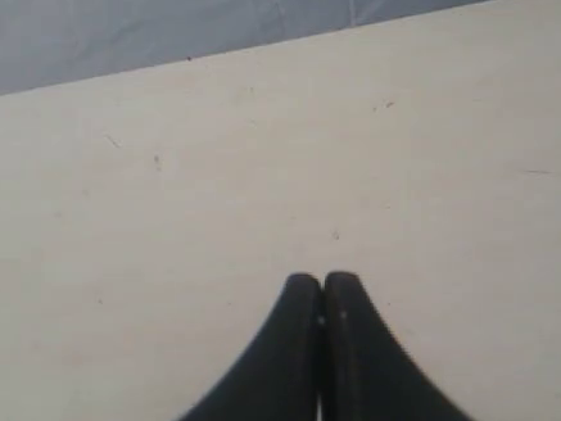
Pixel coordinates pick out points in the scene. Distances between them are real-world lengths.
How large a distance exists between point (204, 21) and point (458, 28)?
0.31 m

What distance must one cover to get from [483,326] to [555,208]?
0.11 meters

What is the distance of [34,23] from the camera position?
75.3 cm

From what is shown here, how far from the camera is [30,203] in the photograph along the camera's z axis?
511 millimetres

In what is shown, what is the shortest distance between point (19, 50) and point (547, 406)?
0.70 metres

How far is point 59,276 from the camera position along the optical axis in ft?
1.43

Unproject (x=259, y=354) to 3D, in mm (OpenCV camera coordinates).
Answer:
(-3, 19, 89)

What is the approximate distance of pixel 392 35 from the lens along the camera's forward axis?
648 millimetres

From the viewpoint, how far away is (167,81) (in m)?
0.64

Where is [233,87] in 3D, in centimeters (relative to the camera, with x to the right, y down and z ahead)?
(-4.6, -11.9, 61.1)

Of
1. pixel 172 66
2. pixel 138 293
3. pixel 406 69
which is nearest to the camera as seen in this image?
pixel 138 293

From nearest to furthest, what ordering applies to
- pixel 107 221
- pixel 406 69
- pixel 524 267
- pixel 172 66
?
pixel 524 267
pixel 107 221
pixel 406 69
pixel 172 66

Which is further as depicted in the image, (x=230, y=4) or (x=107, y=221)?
(x=230, y=4)

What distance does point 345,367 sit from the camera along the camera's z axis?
8.5 cm

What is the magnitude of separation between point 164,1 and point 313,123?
320mm

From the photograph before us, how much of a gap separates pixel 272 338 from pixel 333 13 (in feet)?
2.37

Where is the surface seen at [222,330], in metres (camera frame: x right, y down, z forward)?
(-0.033, 0.068, 0.374)

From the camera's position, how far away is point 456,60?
0.58 m

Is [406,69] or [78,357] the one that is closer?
[78,357]

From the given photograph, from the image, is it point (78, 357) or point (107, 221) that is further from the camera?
point (107, 221)

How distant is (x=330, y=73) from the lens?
0.60m

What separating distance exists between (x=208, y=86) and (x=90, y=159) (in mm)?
140

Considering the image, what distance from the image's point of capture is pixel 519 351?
327 mm
